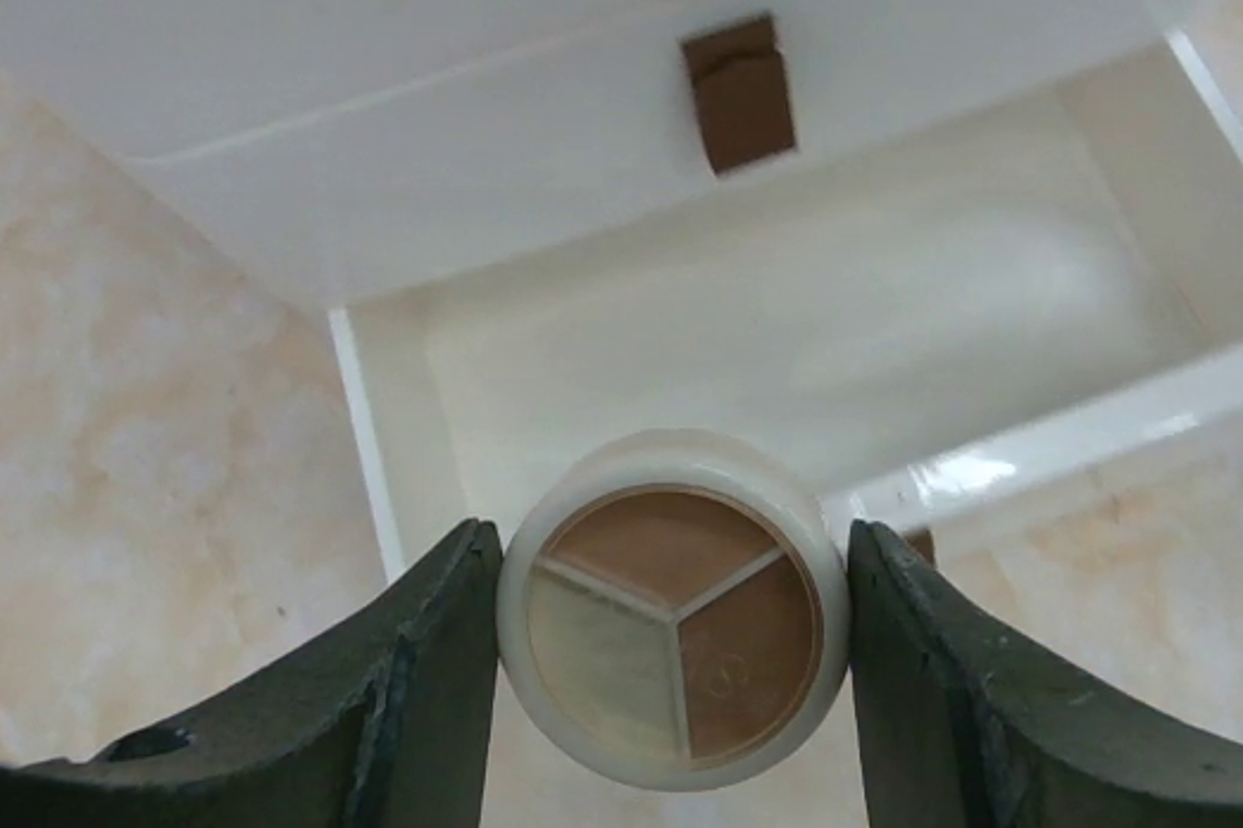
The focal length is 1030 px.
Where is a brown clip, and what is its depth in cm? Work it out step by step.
Pixel: (732, 53)
Endpoints: (696, 106), (786, 83)
Size in pixels = √((786 - 696)² + (106 - 83)²) = 93 px
True size ≈ 2.0 cm
Depth = focal length × true size / size in pixels = 1030 × 2.0 / 93 = 22.2 cm
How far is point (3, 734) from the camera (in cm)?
33.4
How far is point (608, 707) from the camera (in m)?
0.14
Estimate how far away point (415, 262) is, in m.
0.27
